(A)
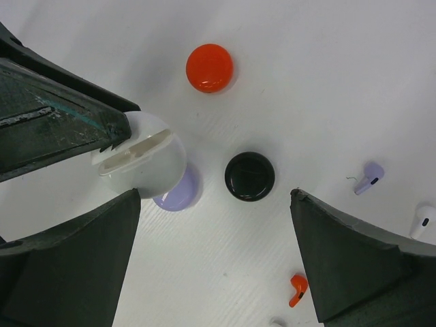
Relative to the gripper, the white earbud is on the right.
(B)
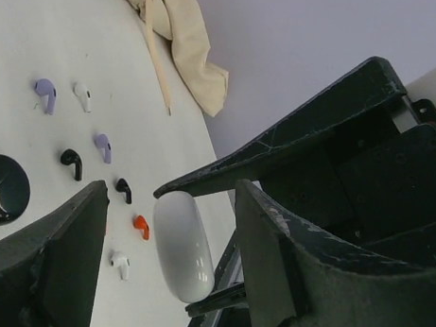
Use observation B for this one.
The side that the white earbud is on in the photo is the left.
